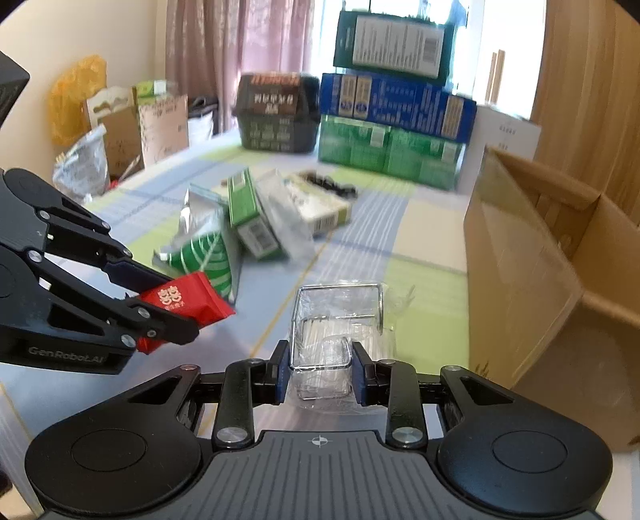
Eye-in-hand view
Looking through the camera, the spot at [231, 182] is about 332 mm away.
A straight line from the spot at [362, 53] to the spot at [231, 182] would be 335 mm long.
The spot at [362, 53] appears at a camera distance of 404 mm.
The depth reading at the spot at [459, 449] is 48 mm.
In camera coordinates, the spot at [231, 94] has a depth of 1361 mm.
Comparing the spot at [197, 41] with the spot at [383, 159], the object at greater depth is the spot at [197, 41].
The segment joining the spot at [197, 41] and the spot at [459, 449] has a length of 1966 mm.
